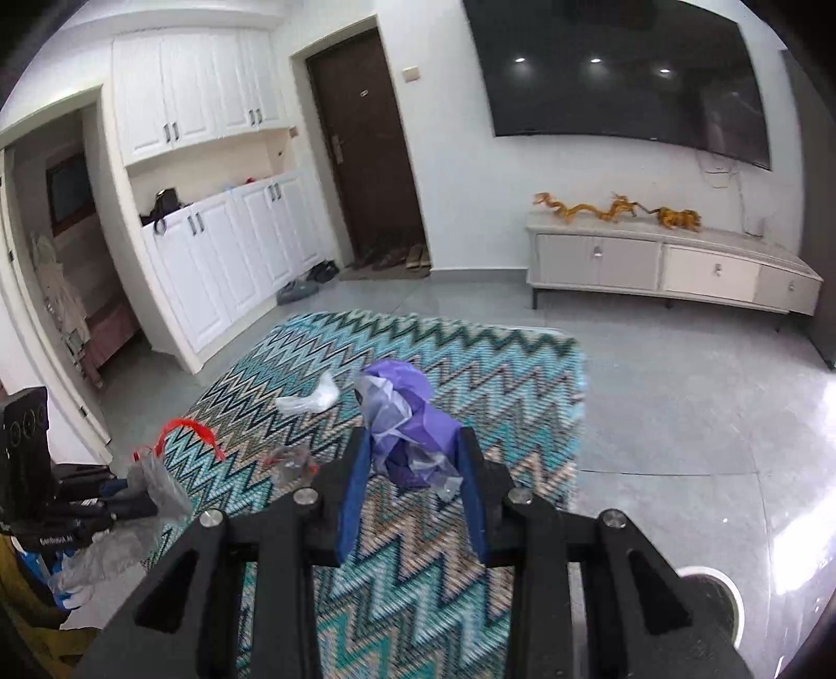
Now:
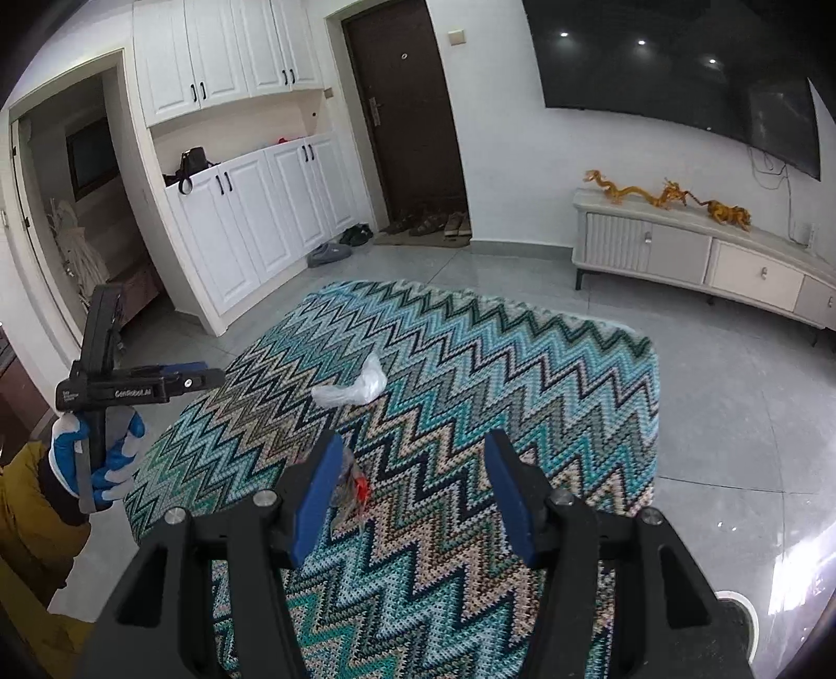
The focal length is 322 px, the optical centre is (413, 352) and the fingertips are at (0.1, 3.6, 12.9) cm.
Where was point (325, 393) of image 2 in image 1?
[288, 405]
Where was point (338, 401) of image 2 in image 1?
[298, 410]
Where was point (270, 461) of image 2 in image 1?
[243, 464]
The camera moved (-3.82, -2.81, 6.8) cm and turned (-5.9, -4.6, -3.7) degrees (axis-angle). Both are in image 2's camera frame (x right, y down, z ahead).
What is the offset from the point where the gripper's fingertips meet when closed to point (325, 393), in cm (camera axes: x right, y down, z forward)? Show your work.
In image 1: (288, 405)
Lens distortion: too large to triangulate
Depth by eye ~ 31.8 cm
Right of the camera ~ -9.0 cm
Down from the camera ~ 4.2 cm
From the fingertips = (right, down, depth) - fingertips = (-9.0, 4.2, 31.8) - (0.1, 3.6, 12.9) = (-9.1, 0.6, 18.9) cm
Between the fingers? no
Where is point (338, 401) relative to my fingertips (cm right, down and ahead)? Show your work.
In image 1: (298, 410)
Lens distortion: small
With the camera's turn undone = (298, 410) rotated by (5.9, 4.6, 3.7) degrees = (325, 369)
Disparity in y = 369 - 401 = -32 px
Pixels from centre = 369 - 352 = 17 px
Depth = (focal length * move down - pixels from centre * move ahead) / disparity = (322 * (-2.81) - 17 * 6.8) / (-32) = (-904.82 - 115.6) / (-32) = -1020.42 / (-32) = 31.9 cm
Right of the camera ~ -7.7 cm
Down from the camera ~ 5.0 cm
From the fingertips = (right, down, depth) - fingertips = (-7.7, 5.0, 31.9) - (0.1, 3.6, 12.9) = (-7.8, 1.4, 19.0) cm
Between the fingers? no
